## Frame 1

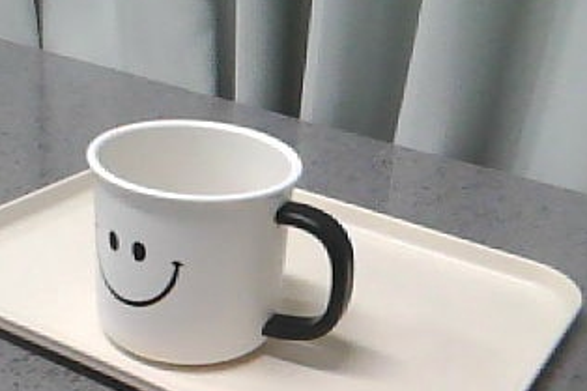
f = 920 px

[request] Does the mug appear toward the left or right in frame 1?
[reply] left
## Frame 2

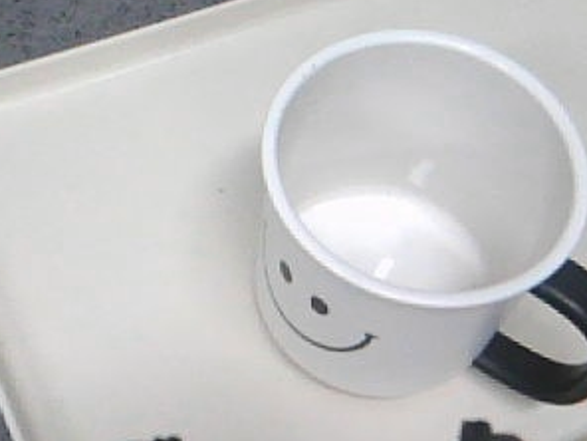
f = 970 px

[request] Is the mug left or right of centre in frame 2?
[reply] right
